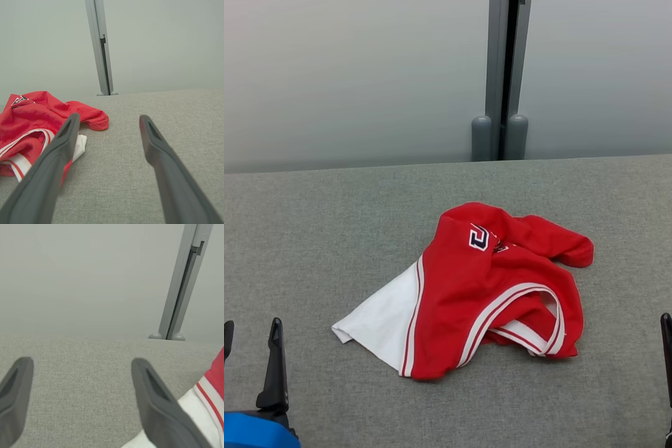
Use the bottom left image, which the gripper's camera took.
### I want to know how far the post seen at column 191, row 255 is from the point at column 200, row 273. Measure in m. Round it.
0.05

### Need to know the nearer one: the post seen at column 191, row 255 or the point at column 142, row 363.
point at column 142, row 363

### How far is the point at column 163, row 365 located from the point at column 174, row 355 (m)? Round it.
0.05

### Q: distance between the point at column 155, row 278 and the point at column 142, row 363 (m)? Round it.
0.64

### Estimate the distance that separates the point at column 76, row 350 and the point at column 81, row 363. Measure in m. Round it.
0.04

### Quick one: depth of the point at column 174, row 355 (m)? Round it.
0.41

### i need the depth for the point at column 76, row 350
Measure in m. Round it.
0.39

